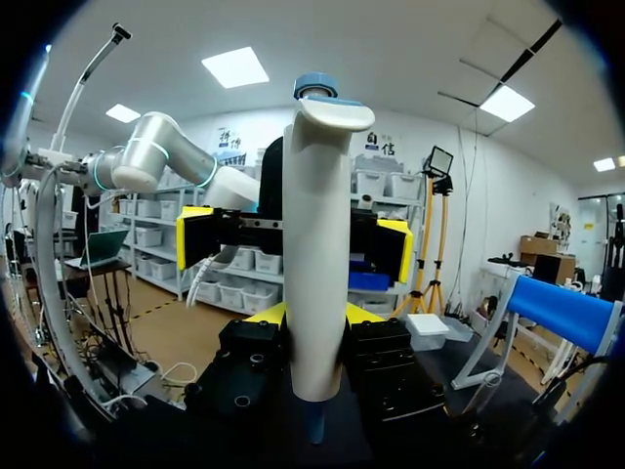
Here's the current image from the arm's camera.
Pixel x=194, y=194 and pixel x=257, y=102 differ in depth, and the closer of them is pixel x=194, y=194.
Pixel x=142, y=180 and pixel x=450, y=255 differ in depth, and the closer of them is pixel x=142, y=180.
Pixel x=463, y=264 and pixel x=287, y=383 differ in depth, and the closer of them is pixel x=287, y=383.
